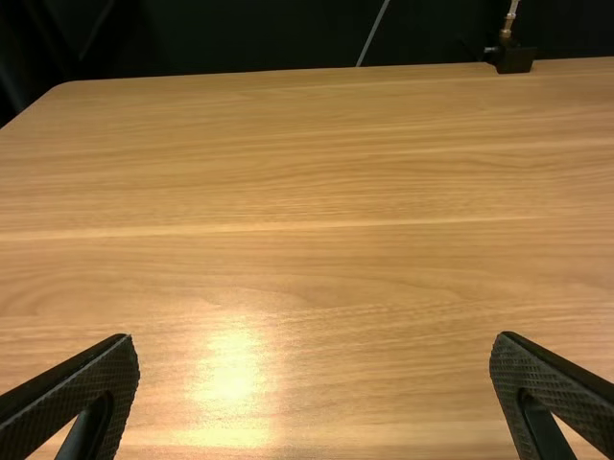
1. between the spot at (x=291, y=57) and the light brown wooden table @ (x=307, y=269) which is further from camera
the spot at (x=291, y=57)
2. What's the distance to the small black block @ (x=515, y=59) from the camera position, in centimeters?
51.5 centimeters
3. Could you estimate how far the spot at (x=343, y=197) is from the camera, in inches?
13.3 inches
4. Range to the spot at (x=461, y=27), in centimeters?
57.7 centimeters
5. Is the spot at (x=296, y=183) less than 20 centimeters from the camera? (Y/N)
N
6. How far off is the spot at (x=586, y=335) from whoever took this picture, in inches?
9.0 inches
